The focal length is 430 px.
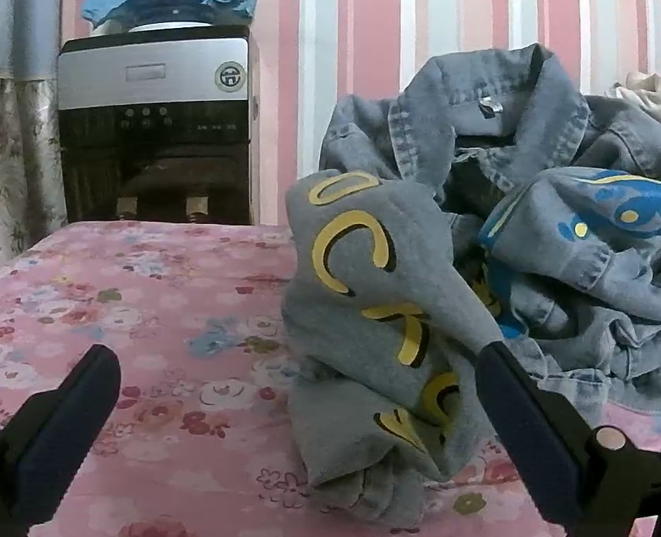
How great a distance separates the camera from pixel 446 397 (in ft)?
0.603

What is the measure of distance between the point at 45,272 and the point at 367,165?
36.5 centimetres

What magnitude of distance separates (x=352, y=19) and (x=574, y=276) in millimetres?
881

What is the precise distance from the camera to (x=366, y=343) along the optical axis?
206 millimetres

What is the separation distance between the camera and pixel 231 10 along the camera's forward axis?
2.197ft

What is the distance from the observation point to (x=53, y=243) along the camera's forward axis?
1.582 feet

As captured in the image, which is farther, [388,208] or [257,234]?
[257,234]

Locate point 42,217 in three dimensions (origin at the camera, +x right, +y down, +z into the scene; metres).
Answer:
(-0.638, -0.102, 0.801)

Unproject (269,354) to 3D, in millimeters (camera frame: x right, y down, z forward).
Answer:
(-43, 63, 309)

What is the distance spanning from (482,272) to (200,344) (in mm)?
215

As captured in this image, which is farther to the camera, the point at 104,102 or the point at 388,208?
the point at 104,102

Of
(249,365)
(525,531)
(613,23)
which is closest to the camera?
(525,531)

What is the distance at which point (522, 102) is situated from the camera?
293 millimetres

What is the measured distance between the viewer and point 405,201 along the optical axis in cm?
20.4

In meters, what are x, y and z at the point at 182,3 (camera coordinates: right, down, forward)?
(-0.273, -0.498, 0.667)

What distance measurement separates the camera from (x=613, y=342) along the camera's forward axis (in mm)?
224

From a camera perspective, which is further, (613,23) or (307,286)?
(613,23)

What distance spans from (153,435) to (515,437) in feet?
0.670

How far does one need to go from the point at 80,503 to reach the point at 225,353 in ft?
0.520

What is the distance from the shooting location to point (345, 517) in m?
0.182

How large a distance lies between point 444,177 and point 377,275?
0.469 feet

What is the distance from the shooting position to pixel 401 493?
175 millimetres

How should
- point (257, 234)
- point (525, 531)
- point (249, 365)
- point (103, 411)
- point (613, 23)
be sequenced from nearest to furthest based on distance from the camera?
point (103, 411)
point (525, 531)
point (249, 365)
point (257, 234)
point (613, 23)
